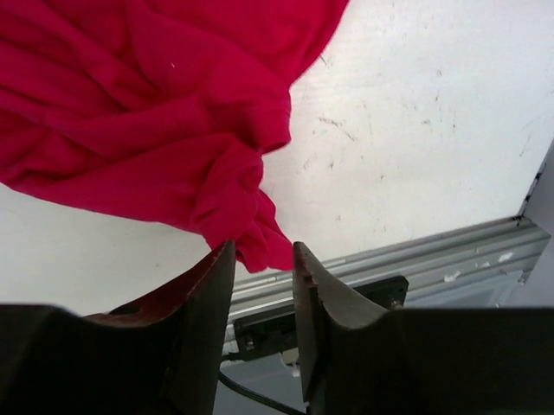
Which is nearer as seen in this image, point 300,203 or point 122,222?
point 122,222

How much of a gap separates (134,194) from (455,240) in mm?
348

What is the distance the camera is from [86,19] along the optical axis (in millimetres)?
164

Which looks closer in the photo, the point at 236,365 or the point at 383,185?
the point at 383,185

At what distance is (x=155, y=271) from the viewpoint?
279mm

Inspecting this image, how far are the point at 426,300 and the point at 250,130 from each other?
35.4cm

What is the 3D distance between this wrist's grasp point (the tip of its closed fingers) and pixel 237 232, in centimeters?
5.0

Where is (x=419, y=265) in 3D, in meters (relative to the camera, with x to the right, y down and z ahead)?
(0.162, 0.061, 0.386)

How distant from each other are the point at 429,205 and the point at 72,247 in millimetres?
309

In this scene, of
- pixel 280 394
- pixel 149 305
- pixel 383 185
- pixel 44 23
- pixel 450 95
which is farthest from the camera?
pixel 280 394

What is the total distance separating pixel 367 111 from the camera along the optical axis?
0.248 metres

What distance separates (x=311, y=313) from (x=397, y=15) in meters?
0.204

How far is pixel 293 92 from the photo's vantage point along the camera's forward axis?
0.737ft

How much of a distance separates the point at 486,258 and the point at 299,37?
36.6 centimetres

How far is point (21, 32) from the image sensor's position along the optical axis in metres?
0.161

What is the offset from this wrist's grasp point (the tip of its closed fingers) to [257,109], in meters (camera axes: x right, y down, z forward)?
(-0.004, -0.072, 0.033)

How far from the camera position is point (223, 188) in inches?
7.29

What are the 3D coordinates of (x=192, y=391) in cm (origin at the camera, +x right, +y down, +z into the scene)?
(-2.1, 4.5, 8.4)

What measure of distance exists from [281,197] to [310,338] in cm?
18.0

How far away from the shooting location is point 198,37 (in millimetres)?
168

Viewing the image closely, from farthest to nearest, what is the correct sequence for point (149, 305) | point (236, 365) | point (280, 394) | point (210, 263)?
1. point (280, 394)
2. point (236, 365)
3. point (210, 263)
4. point (149, 305)

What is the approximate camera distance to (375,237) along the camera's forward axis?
1.083ft

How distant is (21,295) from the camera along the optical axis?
0.257 metres

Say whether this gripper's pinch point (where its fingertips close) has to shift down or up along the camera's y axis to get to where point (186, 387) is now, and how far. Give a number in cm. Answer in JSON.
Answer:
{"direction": "down", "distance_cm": 2.4}

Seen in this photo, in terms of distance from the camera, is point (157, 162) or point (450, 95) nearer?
point (157, 162)

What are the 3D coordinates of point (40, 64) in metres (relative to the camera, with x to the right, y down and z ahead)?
(-0.117, -0.073, 0.165)

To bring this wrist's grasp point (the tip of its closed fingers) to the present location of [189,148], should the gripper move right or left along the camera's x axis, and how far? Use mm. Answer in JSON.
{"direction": "left", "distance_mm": 40}
